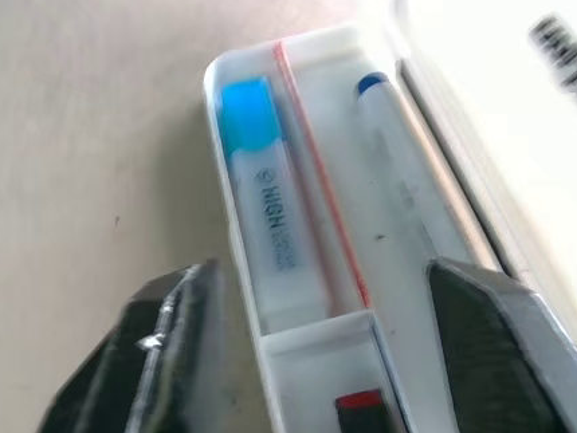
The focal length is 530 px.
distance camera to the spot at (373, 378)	16.6 cm
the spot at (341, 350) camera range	17.3 cm
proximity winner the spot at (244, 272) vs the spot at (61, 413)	The spot at (61, 413)
